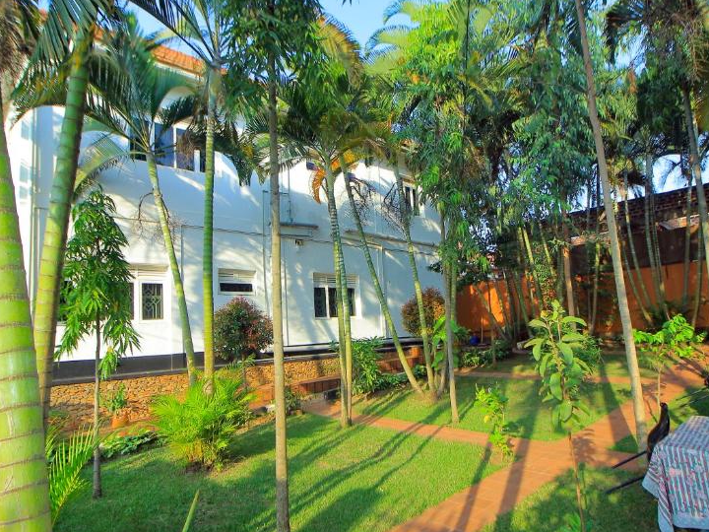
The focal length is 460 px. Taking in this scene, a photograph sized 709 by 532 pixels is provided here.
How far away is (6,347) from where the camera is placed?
1.49 m

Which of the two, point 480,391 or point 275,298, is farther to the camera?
point 480,391

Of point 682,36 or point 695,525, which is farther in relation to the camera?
point 682,36

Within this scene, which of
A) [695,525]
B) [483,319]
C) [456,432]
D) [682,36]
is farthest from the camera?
[483,319]

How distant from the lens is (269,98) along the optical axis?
13.4 feet

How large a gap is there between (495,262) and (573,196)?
3202 millimetres

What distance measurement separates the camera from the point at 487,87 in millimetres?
8670

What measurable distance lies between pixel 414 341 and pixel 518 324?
400 cm

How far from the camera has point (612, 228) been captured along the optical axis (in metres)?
5.44

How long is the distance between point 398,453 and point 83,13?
612cm

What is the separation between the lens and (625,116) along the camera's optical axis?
1139 cm

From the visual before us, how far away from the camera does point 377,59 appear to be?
9505mm

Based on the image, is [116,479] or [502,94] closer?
[116,479]

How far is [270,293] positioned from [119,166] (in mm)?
5036

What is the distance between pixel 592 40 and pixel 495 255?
6.68 metres

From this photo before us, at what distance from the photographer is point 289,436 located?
7950 millimetres

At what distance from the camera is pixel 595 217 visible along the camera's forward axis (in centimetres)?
1704

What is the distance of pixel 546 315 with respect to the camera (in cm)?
351

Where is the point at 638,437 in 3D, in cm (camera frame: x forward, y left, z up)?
(512, -324, -196)

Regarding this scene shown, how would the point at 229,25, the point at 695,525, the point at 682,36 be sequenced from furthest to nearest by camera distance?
the point at 682,36 > the point at 229,25 > the point at 695,525

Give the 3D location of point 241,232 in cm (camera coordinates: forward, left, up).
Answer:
(1330, 319, 90)

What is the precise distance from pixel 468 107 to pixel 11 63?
6827mm

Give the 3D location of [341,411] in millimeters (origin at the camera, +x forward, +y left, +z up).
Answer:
(8651, 243, -2777)
